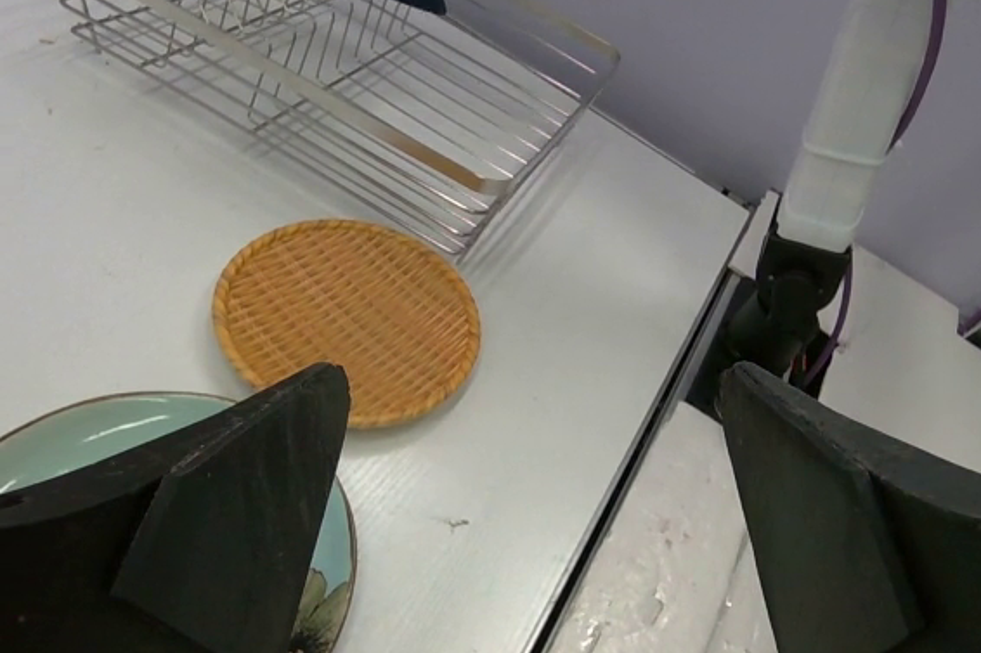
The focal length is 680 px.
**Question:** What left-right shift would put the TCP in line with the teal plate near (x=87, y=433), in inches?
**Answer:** Maybe 9.6 inches left.

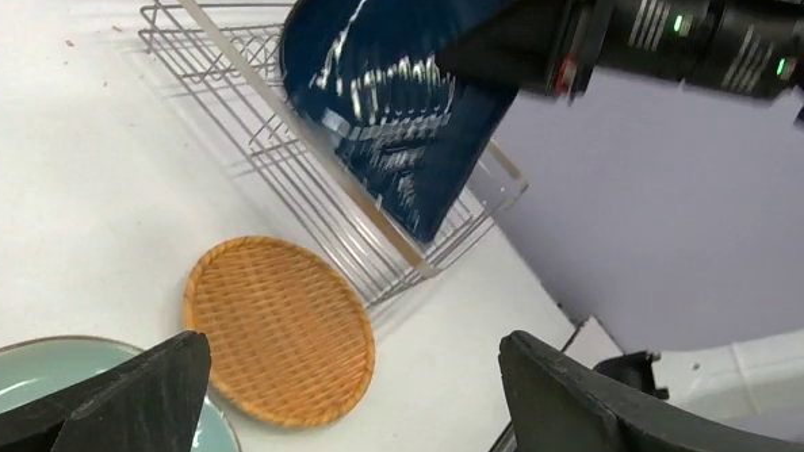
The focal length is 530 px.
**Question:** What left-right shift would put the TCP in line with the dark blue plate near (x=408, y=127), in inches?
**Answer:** Maybe 1.1 inches right.

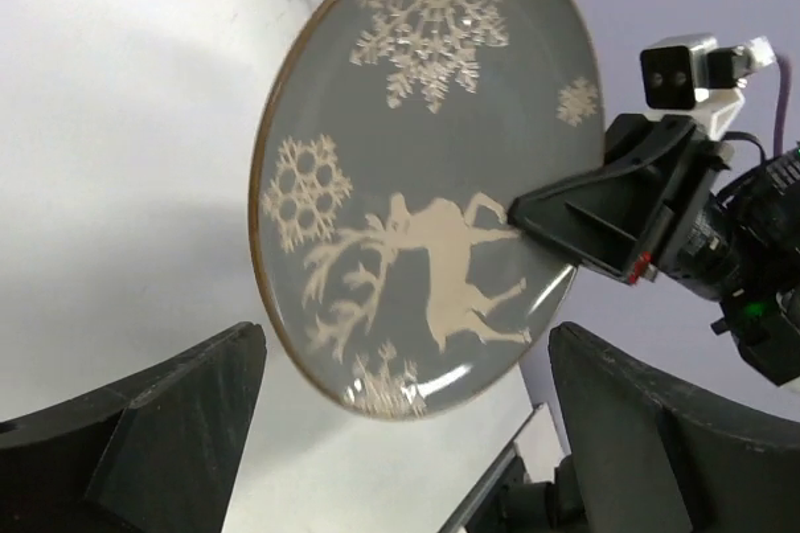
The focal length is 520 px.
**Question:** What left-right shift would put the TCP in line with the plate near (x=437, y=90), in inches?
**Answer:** Maybe 0.4 inches right.

